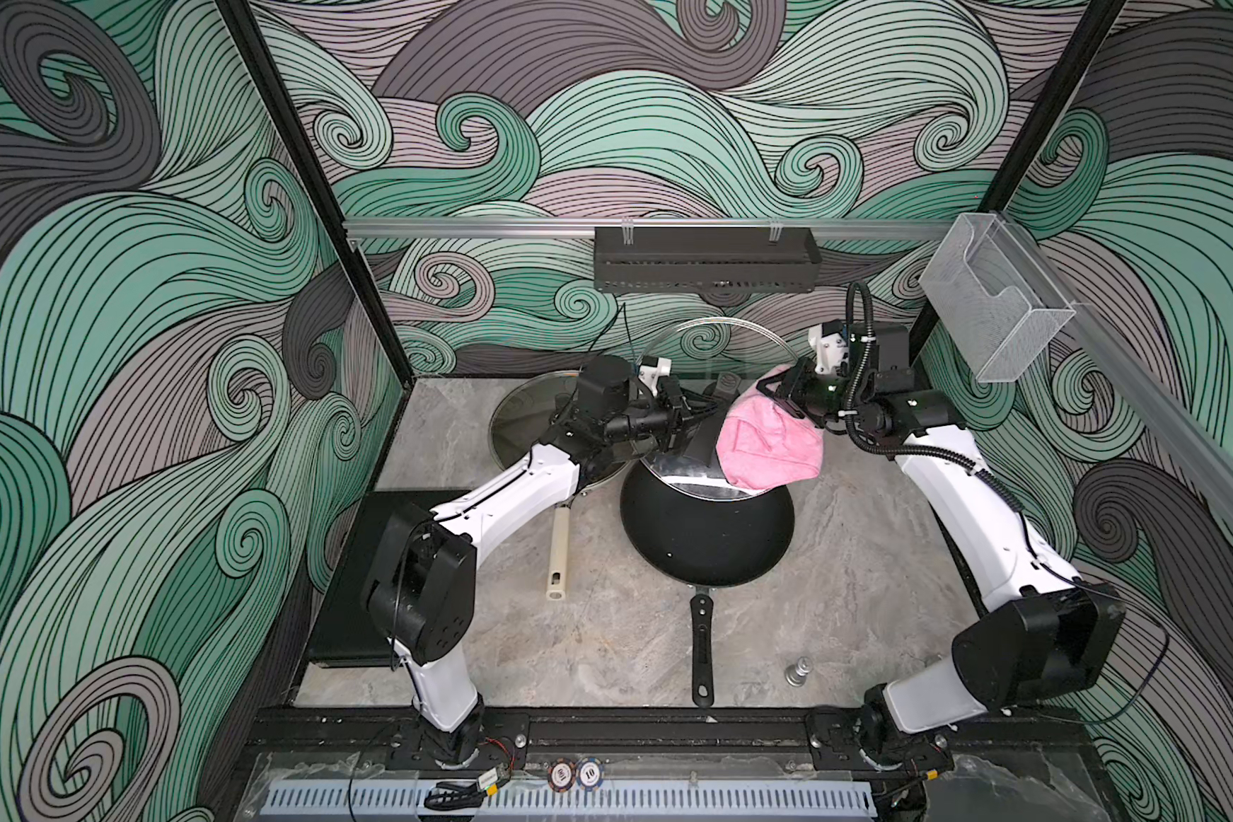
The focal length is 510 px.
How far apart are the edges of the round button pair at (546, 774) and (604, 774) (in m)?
0.081
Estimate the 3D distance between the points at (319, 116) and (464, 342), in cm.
48.9
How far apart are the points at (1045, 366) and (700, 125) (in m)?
0.687
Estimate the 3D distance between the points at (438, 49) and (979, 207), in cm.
96.3
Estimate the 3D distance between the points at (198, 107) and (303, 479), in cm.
55.8
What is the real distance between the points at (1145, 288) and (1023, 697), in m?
0.582
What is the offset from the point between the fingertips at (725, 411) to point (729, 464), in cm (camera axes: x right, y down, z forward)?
1.0, 8.0, 2.0
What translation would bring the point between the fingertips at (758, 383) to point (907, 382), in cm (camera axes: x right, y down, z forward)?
12.5, 1.2, -19.3
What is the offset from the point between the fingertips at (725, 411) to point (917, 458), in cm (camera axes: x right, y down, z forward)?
15.5, 5.2, -22.4
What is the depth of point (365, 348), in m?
1.098
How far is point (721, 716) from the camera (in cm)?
77.5
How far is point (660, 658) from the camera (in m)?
0.831
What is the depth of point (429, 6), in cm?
74.2
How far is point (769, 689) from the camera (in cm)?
79.8
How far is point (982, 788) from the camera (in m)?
0.714
